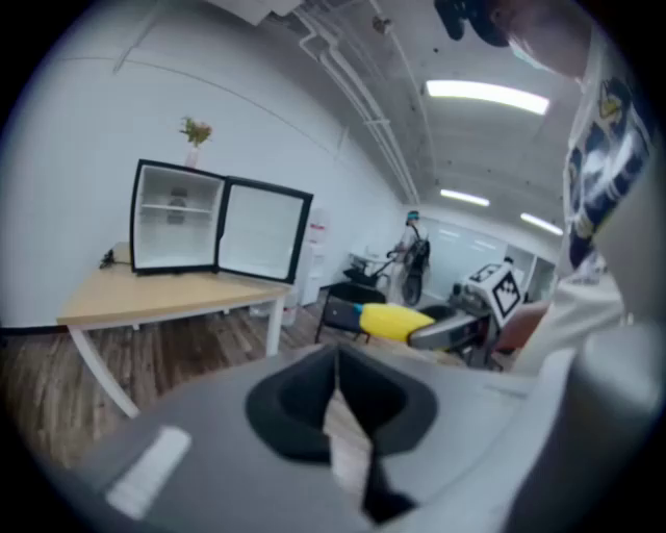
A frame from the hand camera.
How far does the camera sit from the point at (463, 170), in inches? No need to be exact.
109
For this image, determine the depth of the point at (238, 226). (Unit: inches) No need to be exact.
25
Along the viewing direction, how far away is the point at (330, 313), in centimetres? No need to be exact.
135
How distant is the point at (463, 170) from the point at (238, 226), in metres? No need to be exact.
4.65
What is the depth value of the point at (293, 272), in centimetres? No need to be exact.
76
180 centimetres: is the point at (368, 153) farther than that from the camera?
yes
